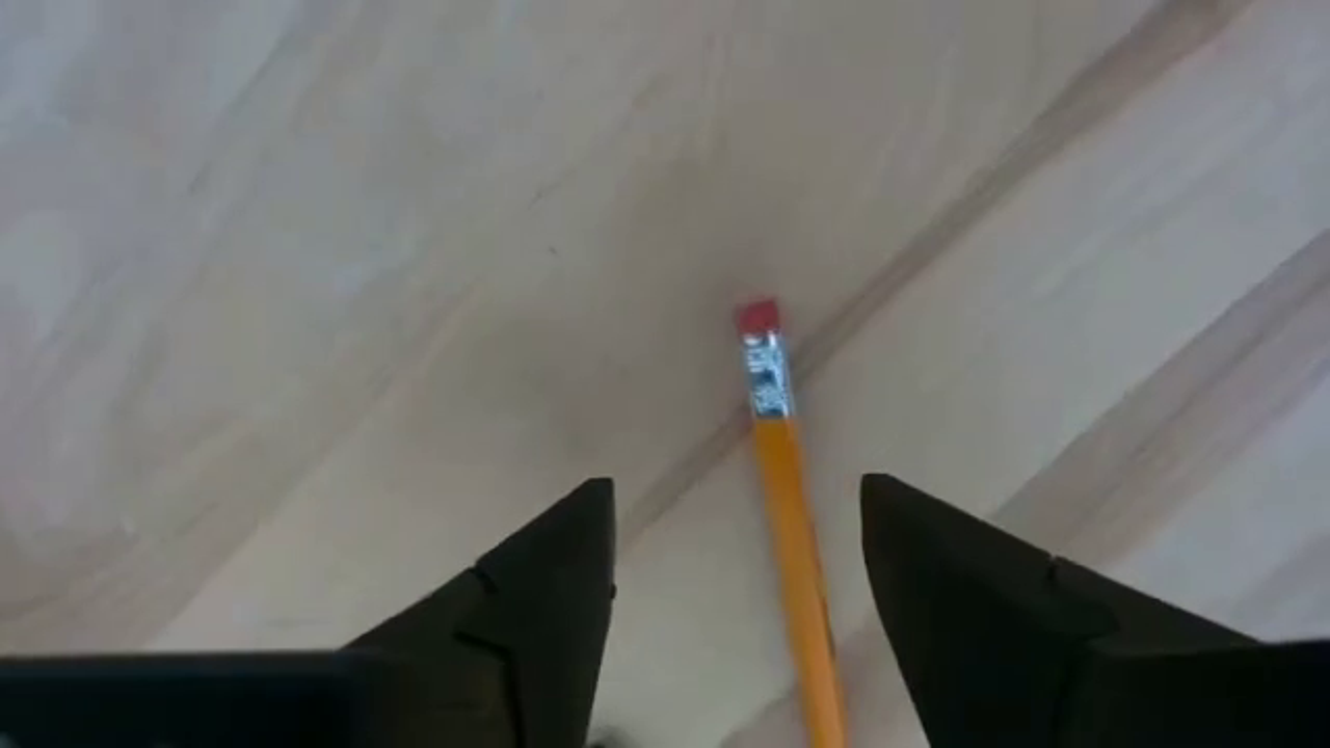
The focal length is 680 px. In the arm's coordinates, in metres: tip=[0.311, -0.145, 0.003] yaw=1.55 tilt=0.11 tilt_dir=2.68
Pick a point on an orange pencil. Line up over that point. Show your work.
Orange pencil: pixel (784, 489)
Spot straight below the gripper: (723, 471)
Gap right in the picture ≈ 0.010 m
Gap up in the picture ≈ -0.003 m
Picture right, in the arm's axes = (cos(yaw), sin(yaw)) = (cos(1.55), sin(1.55)) = (0.021, 1.000)
Picture up, in the arm's axes = (-sin(yaw), cos(yaw)) = (-1.000, 0.021)
Move = gap right × picture right + gap up × picture up = 0.010 × (0.021, 1.000) + (-0.003) × (-1.000, 0.021) = (0.003, 0.010) m
New position = tip + move = (0.311, -0.145) + (0.003, 0.010) = (0.314, -0.135) m
Distance to move = √(0.003² + 0.010²) = 0.010 m
Lined up to begin with (within 0.02 m)? 0.010 < 0.02, so yes
